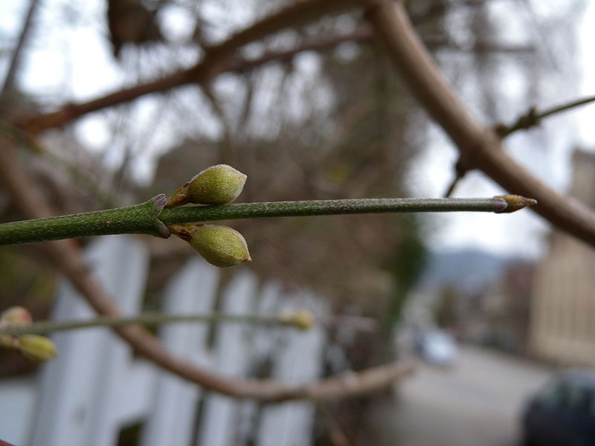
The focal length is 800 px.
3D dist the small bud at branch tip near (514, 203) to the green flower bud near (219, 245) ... 1.7 inches
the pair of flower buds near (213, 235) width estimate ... 0.5 inches
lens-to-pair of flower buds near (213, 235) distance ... 4.3 inches
